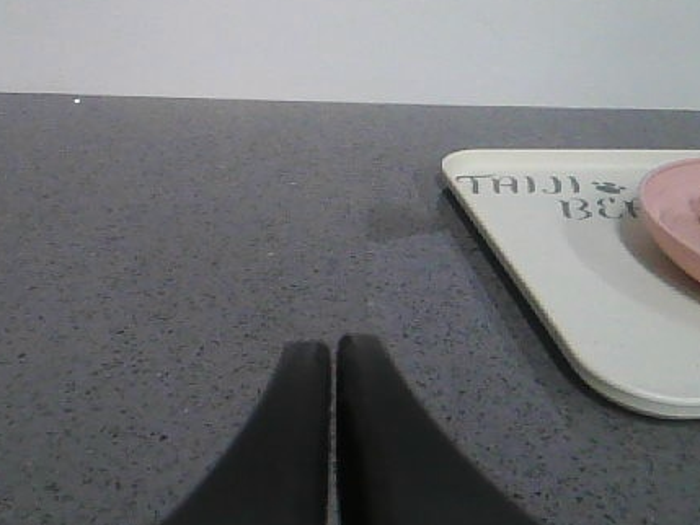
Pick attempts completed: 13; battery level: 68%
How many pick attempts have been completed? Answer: 13 pick attempts
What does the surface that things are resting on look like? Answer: It is a flat, dark grey surface with small speckles.
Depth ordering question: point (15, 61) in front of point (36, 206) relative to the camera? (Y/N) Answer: N
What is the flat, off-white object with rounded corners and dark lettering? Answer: It is a tray, partly out of view on the right.
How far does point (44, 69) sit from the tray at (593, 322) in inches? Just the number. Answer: 18.7
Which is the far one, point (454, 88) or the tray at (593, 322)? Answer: point (454, 88)
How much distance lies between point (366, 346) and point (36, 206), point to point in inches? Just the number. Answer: 14.9
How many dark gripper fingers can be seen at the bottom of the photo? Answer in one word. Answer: Two
